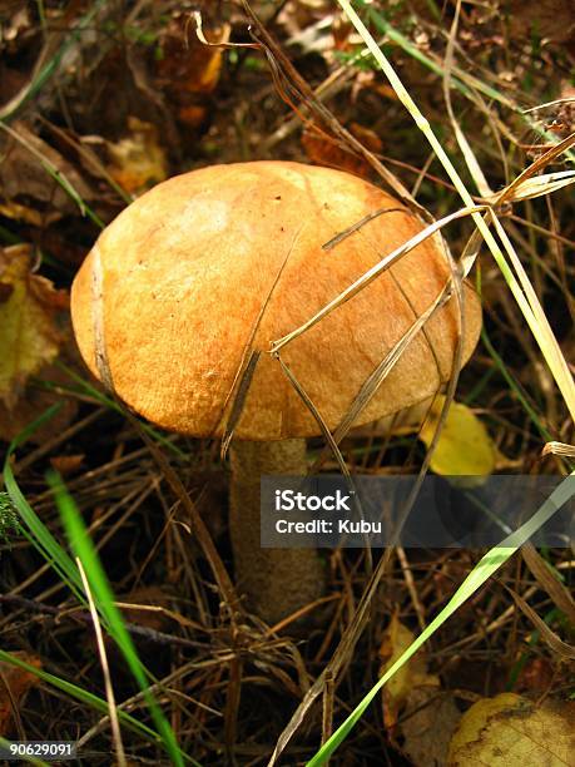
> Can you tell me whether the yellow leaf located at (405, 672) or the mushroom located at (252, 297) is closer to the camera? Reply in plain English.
Of the yellow leaf located at (405, 672) and the mushroom located at (252, 297), the one in front from the camera's view is the mushroom.
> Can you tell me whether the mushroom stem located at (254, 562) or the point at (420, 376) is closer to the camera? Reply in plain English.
Of the mushroom stem located at (254, 562) and the point at (420, 376), the one in front from the camera's view is the point at (420, 376).
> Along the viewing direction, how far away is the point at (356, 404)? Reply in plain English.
The depth of the point at (356, 404) is 9.2 inches.
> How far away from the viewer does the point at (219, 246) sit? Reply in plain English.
Along the camera's viewing axis, the point at (219, 246) is 9.5 inches out.
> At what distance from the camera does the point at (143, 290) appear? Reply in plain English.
Along the camera's viewing axis, the point at (143, 290) is 9.6 inches out.
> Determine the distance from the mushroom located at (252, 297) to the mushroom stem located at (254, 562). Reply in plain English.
distance from the mushroom located at (252, 297) to the mushroom stem located at (254, 562) is roughly 3.6 inches
